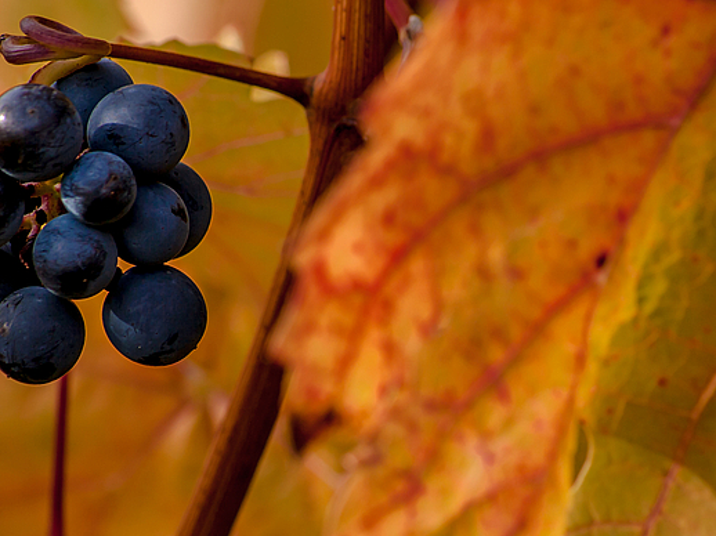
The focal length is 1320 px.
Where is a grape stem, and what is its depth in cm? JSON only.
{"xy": [91, 49], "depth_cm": 18.3}
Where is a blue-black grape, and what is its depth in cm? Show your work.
Pixel: (154, 315)
Opposite edges: (104, 301), (203, 328)
Size in pixels = sqrt((203 - 104)^2 + (328 - 301)^2) = 103 px
Real size: about 1.5 cm
Distance from the camera = focal length * real size / size in pixels = 1320 * 1.5 / 103 = 19.2 cm
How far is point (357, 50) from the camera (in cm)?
20.2
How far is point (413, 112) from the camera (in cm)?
18.7
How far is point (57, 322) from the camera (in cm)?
18.5
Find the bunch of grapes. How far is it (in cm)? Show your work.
Pixel: (72, 223)
Opposite edges: (39, 383), (102, 60)
Size in pixels = sqrt((102 - 39)^2 + (383 - 60)^2) = 329 px
Real size: about 4.6 cm
Distance from the camera = focal length * real size / size in pixels = 1320 * 4.6 / 329 = 18.5 cm
